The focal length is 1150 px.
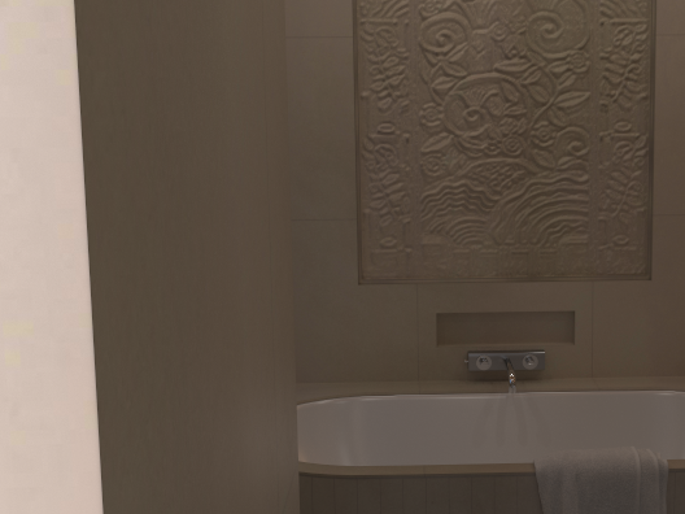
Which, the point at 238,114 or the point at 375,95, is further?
the point at 375,95

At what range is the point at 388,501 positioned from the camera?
3182mm

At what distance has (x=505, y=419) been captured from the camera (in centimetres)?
402

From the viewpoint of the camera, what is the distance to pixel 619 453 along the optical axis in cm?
315

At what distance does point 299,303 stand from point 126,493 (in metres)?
3.68

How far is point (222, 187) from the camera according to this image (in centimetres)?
79

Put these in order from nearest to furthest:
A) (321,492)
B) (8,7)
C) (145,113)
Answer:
(8,7) < (145,113) < (321,492)

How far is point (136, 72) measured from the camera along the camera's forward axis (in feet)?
1.79

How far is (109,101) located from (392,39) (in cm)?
366

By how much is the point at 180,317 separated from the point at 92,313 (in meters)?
0.18

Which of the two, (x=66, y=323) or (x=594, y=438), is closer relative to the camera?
(x=66, y=323)

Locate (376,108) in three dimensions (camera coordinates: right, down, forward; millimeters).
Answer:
(124, -529, 4112)

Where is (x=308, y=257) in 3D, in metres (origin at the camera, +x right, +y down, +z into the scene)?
(-0.12, 0.00, 4.17)

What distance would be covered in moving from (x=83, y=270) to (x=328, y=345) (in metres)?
3.77

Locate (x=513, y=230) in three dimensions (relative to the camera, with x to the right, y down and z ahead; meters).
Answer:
(0.62, -0.10, 4.14)

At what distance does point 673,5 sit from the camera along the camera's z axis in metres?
3.98

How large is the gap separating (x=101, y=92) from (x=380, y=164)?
145 inches

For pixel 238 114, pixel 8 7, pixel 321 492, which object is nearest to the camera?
pixel 8 7

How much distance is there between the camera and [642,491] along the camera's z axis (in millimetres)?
3098

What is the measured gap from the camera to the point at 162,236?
595mm

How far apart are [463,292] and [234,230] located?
3.36 m

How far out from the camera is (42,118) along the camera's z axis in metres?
0.45

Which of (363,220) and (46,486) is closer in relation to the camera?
(46,486)
